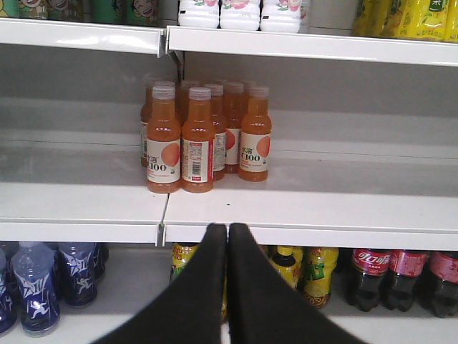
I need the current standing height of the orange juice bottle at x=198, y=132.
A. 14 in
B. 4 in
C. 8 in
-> C
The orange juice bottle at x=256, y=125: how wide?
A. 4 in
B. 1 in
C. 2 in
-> C
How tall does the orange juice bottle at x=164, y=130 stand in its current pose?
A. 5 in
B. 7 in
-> B
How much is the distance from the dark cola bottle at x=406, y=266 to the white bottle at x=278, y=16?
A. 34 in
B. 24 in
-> B
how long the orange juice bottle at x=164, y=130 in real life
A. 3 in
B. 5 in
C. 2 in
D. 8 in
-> D
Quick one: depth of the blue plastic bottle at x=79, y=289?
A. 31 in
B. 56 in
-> A
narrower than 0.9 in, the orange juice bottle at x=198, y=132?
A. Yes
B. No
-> B
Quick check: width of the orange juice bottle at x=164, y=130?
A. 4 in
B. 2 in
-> B
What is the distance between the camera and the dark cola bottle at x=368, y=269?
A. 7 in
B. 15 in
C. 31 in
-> C
